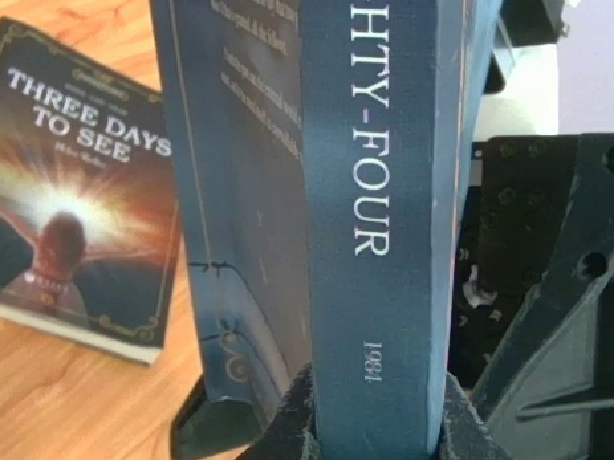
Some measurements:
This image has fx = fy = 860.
**Question:** How far is the navy book at x=387, y=96 from where the picture was taken?
**Answer:** Approximately 8.8 centimetres

**Question:** Point x=360, y=373 and point x=137, y=151: how much farther off is the second one?
**Answer:** Approximately 49.2 centimetres

**Question:** how far between the navy book at x=387, y=96 and point x=377, y=11
**Answer:** Approximately 0.8 centimetres

**Question:** Estimate the distance from the camera to point x=48, y=13.
**Answer:** Approximately 62.9 centimetres

**Question:** What is the distance between the camera and point x=129, y=406?
**Answer:** Approximately 50.2 centimetres

